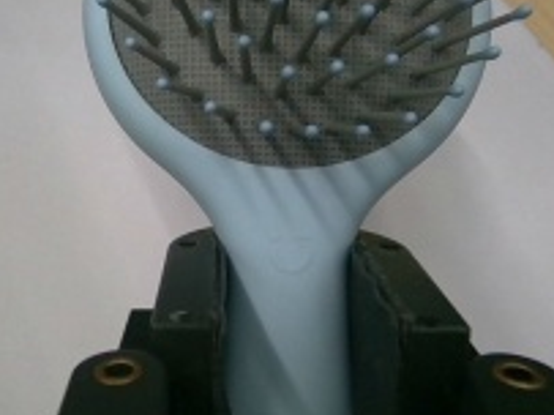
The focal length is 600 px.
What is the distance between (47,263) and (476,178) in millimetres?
236

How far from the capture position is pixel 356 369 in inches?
3.30

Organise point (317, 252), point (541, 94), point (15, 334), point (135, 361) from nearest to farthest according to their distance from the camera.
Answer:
1. point (135, 361)
2. point (317, 252)
3. point (15, 334)
4. point (541, 94)

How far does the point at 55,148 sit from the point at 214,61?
246 mm

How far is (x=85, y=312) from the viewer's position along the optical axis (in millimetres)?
272

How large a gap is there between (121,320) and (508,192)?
0.733ft

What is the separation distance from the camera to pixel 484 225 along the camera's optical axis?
333mm

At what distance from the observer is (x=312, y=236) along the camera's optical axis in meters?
0.086

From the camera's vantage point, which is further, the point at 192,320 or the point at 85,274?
the point at 85,274

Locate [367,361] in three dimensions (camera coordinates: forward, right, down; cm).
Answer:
(7.9, 1.2, 2.0)

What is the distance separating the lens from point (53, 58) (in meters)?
0.333

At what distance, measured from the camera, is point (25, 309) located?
268 millimetres

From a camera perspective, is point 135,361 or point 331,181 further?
point 331,181

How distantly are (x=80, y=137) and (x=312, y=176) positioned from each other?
0.254 m

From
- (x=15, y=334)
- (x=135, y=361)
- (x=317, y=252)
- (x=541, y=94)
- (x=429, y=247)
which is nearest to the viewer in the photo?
(x=135, y=361)

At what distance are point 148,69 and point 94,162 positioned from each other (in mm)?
235

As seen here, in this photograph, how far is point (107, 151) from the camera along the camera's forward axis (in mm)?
312

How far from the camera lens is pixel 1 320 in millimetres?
264

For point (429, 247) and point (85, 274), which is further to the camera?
point (429, 247)

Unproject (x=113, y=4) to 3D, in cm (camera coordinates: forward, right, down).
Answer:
(8.5, -2.4, -2.9)

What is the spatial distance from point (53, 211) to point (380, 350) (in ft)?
0.827

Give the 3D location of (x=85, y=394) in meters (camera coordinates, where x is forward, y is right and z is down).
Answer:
(0.060, -0.020, 0.020)

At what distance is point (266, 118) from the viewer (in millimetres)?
88
